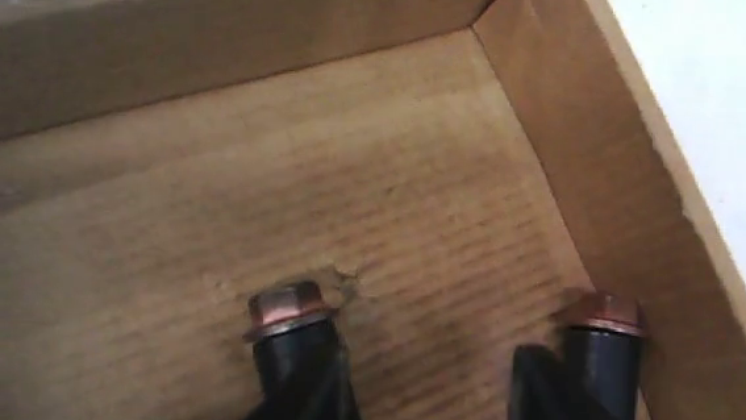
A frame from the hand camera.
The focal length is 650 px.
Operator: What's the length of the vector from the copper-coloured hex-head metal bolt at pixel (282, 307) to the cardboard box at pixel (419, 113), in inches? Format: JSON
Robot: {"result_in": 2.6}
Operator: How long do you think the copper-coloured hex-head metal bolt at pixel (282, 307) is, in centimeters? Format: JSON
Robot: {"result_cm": 1.5}
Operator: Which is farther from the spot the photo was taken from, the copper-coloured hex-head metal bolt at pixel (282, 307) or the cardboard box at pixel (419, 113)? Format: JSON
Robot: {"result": "cardboard box"}
